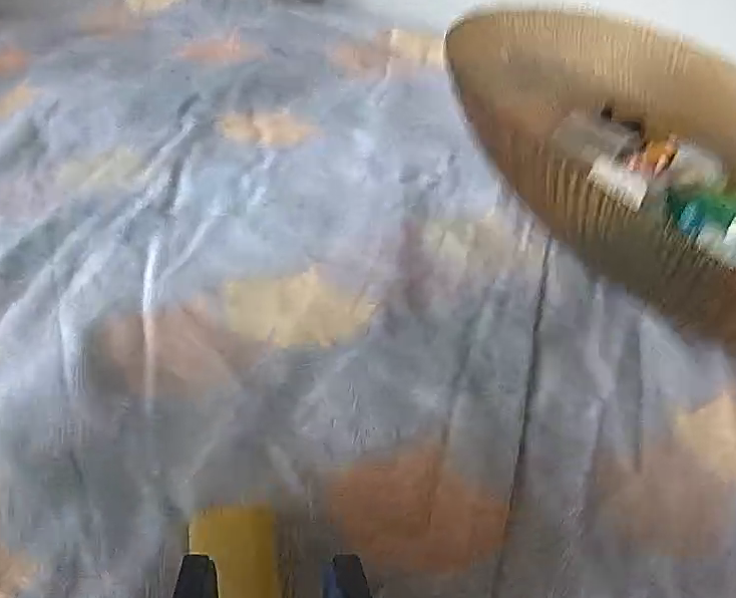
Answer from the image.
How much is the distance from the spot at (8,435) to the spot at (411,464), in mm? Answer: 129 mm
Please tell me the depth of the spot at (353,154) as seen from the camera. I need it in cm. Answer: 31 cm
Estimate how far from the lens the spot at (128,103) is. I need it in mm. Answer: 321 mm
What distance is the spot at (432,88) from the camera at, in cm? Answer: 37 cm
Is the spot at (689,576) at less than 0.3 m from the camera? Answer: yes
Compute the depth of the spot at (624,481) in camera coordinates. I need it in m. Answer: 0.18 m
